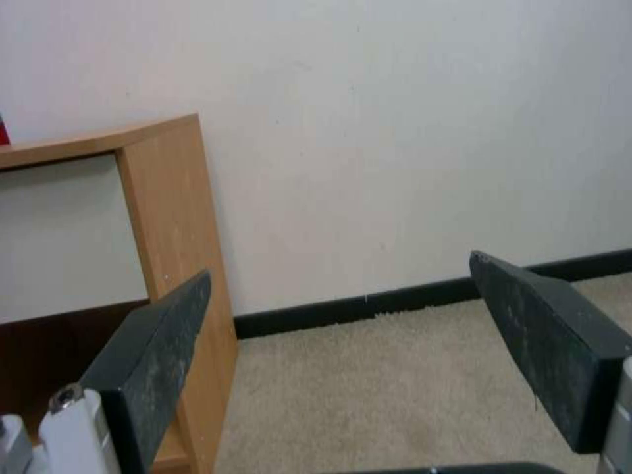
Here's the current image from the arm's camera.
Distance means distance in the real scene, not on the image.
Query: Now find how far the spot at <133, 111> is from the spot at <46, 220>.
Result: 36.7 centimetres
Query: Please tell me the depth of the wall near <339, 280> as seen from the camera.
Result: 87.6 centimetres
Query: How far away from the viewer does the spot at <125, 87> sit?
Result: 70.0 centimetres
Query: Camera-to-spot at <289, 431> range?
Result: 62.1 centimetres
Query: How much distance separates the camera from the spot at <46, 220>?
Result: 40.9 centimetres
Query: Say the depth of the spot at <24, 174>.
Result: 38.7 centimetres
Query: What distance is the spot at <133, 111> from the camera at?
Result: 71.3 centimetres
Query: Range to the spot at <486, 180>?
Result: 83.6 centimetres
